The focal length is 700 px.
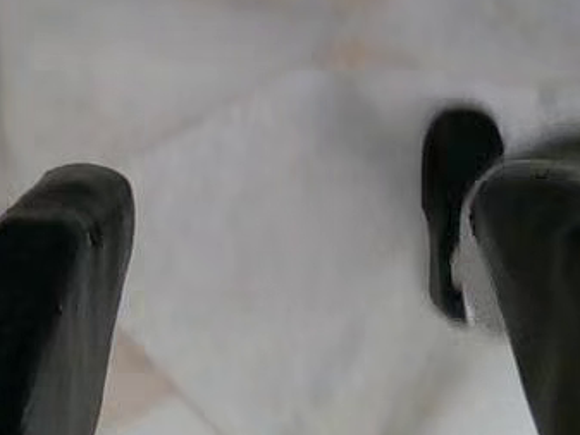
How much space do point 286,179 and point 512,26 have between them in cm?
24.1

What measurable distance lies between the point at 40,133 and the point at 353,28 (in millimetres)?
310

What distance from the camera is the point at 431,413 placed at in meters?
0.67

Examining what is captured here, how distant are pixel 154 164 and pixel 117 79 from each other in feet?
0.28

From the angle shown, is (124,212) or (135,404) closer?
(124,212)

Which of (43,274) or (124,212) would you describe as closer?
(43,274)

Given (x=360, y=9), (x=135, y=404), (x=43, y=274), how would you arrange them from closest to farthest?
(x=43, y=274), (x=360, y=9), (x=135, y=404)

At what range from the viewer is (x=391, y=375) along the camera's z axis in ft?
2.19

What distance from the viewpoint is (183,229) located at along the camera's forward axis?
25.80 inches

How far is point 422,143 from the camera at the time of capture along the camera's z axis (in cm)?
62.7

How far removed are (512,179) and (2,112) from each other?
24.99 inches

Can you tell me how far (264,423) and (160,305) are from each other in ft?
0.49

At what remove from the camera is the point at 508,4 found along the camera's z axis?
60.1 centimetres

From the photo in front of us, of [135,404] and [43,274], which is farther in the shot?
[135,404]

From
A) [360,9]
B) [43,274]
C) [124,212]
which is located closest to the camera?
[43,274]

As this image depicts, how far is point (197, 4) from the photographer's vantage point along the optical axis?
617mm

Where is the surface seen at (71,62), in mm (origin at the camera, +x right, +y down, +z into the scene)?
(-205, -145, 634)

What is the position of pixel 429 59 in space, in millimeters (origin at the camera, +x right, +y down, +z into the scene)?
(124, -141, 613)

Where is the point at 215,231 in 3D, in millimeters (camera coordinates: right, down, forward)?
(-69, 13, 653)

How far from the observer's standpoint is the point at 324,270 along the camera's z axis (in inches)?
25.70

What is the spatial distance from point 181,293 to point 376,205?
20.1 cm

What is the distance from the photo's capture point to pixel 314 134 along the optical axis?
0.63 metres

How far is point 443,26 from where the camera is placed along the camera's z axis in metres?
0.61
